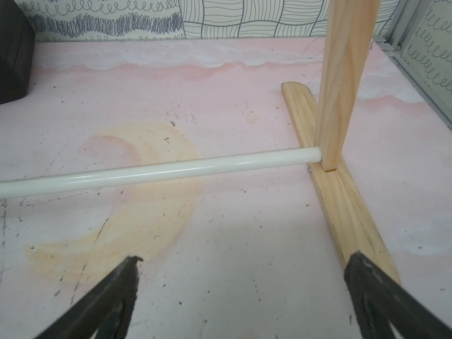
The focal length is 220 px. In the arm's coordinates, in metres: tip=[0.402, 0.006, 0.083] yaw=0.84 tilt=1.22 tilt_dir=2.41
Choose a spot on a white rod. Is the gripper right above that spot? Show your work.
White rod: at (105, 178)
Going straight down, the gripper lands at: (240, 299)
Offset right in the image ≈ -0.112 m
Offset up in the image ≈ 0.074 m
Image right, in the arm's axes = (cos(yaw), sin(yaw)) = (cos(0.84), sin(0.84)) = (0.667, 0.745)
Image up, in the arm's axes = (-sin(yaw), cos(yaw)) = (-0.745, 0.667)
Move = offset right * image right + offset up * image up = -0.112 * (0.667, 0.745) + 0.074 * (-0.745, 0.667) = (-0.130, -0.034) m
New position = tip + move = (0.402, 0.006) + (-0.130, -0.034) = (0.272, -0.028) m
Distance to move = sqrt((-0.130)^2 + (-0.034)^2) = 0.134 m
Lined up (within 0.02 m)? 0.134 >= 0.02, so no
